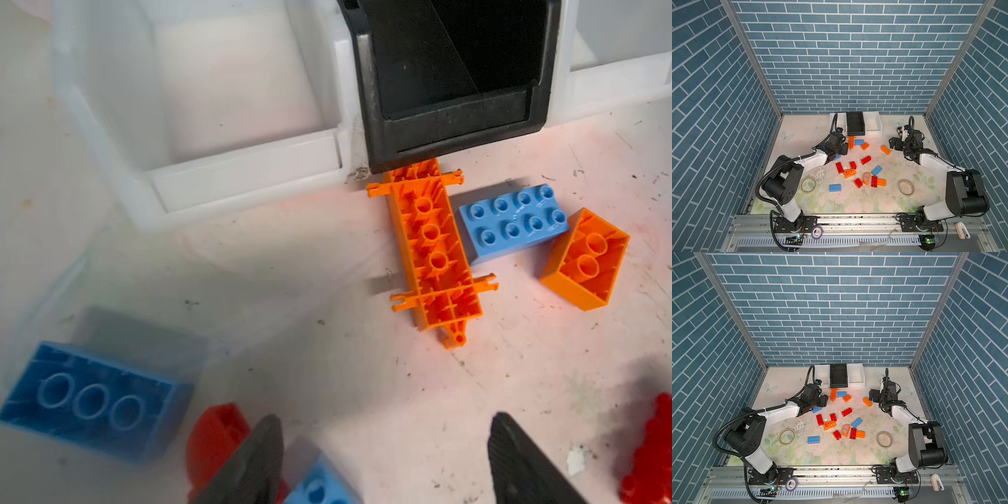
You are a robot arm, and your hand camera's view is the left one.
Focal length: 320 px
Q1. What would you say the width of the studs-up blue brick at pixel 514,221 is? Use millimetres.
A1. 34mm

Q2. Quick check: how far is the upside-down orange brick at pixel 584,256 from the studs-up blue brick at pixel 514,221? Use millimetres.
A2. 44mm

Q3. Before I go further, how long is the studs-up blue brick at pixel 514,221? Use millimetres.
A3. 60mm

